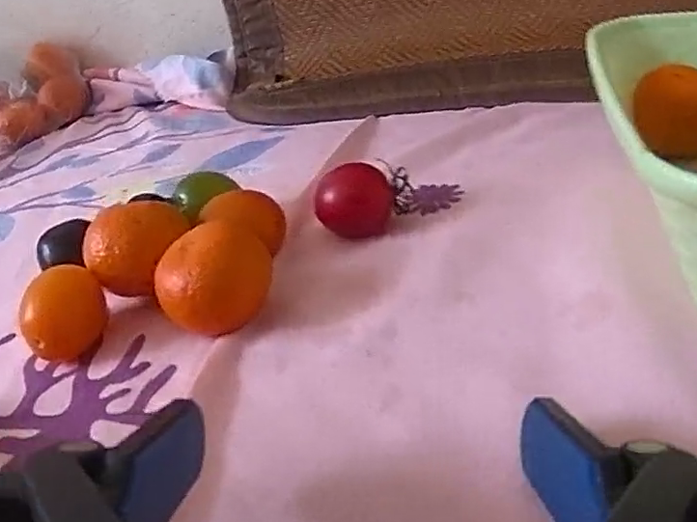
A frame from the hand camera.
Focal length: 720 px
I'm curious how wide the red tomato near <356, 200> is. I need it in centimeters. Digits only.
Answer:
2.9
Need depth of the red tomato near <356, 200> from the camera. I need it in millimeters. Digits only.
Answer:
255
